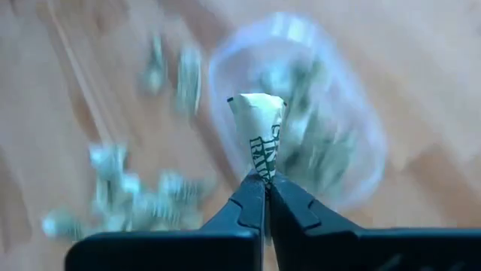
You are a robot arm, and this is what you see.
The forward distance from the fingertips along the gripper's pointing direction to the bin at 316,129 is 0.101 metres.
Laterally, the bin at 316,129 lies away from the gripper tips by 0.051 metres right.
